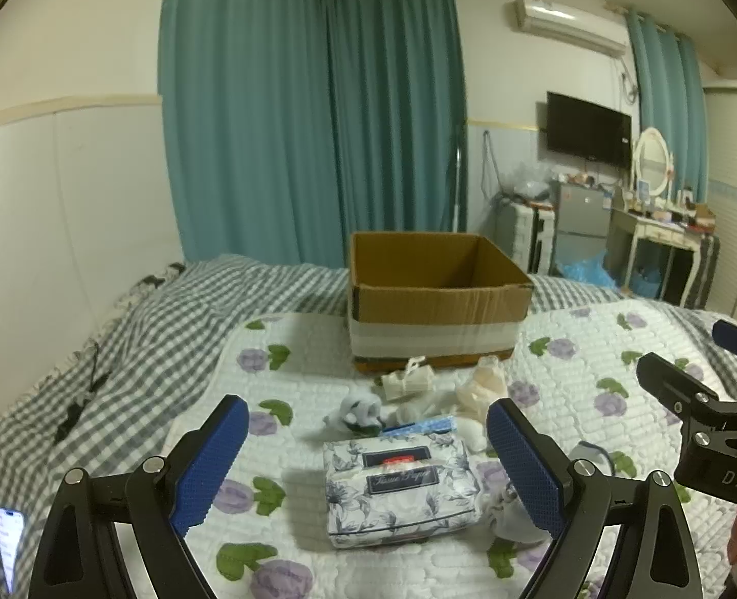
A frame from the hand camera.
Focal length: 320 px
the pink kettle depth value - not found
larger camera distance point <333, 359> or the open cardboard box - point <333, 359>
